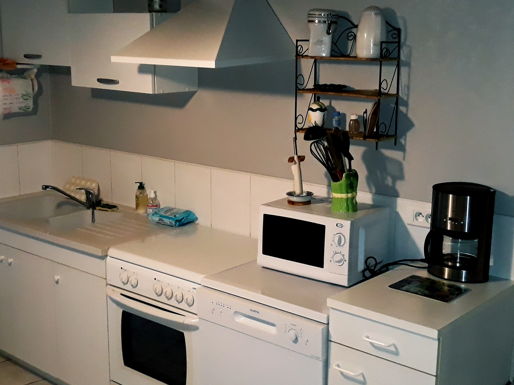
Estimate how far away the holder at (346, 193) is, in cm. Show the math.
Edge pixels: (347, 170), (346, 212)
Physical size ≈ 16.7 cm
Size in the image = √((347 - 346)² + (212 - 170)²) = 42 px
Focal length ≈ 720 px
Distance = focal length · physical size / size in the image = 720 · 16.7 / 42 = 286.3 cm
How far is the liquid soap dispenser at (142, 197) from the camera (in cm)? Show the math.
Edge pixels: (141, 181), (141, 213)
Physical size ≈ 17.1 cm
Size in the image = 213 - 181 = 32 px
Distance = focal length · physical size / size in the image = 720 · 17.1 / 32 = 384.8 cm
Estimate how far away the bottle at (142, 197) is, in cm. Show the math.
Edge pixels: (141, 181), (141, 213)
Physical size ≈ 17.0 cm
Size in the image = 213 - 181 = 32 px
Distance = focal length · physical size / size in the image = 720 · 17.0 / 32 = 382.5 cm
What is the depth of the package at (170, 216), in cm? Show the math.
Edge pixels: (150, 213), (196, 221)
Physical size ≈ 23.6 cm
Size in the image = √((196 - 150)² + (221 - 213)²) = 47 px
Distance = focal length · physical size / size in the image = 720 · 23.6 / 47 = 361.5 cm
